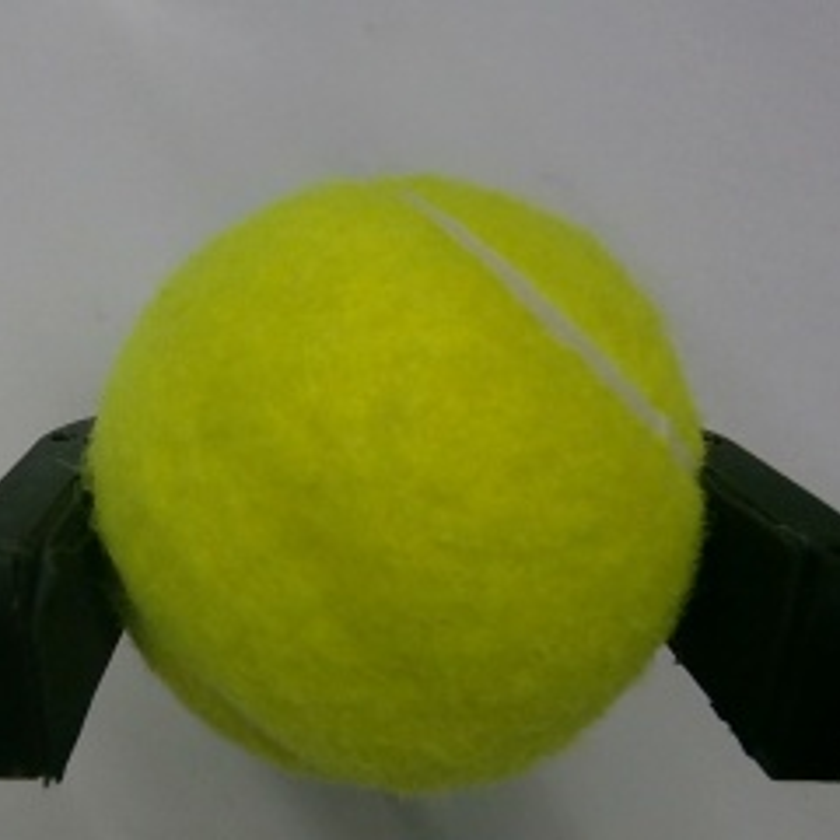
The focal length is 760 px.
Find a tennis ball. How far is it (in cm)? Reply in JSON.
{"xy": [393, 446], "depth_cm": 6.2}
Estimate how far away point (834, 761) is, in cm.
7.3
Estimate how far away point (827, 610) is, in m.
0.07
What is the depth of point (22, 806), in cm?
13.4
